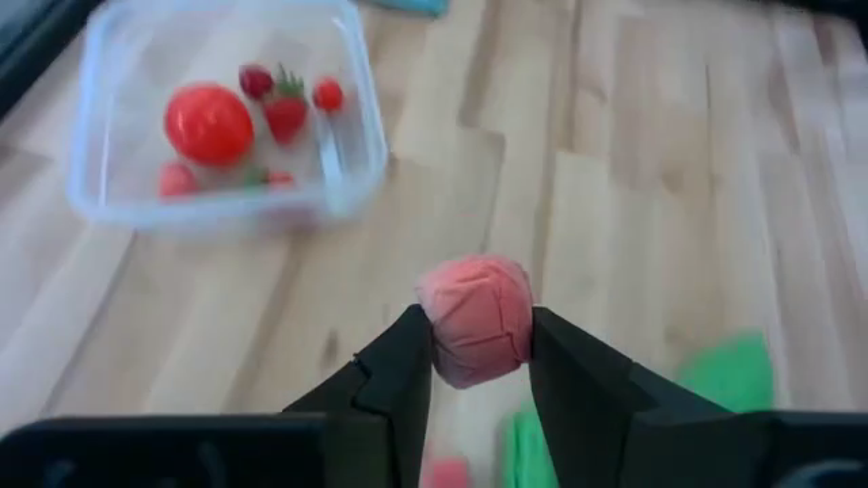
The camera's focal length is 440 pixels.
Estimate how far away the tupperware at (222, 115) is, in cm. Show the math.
Real size ≈ 22.7 cm
Edge pixels: (77, 115), (379, 115)
Size in the image = 379 - 77 = 302 px
Distance = focal length × real size / size in the image = 440 × 22.7 / 302 = 33.1 cm
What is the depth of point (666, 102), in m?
0.424
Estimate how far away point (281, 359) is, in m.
0.274
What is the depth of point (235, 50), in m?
0.380
